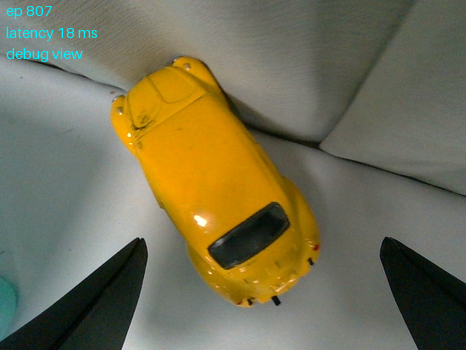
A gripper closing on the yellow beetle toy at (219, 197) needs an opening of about 1.5 in.
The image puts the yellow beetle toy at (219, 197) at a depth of 3.5 in.
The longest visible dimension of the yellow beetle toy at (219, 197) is 3.6 in.
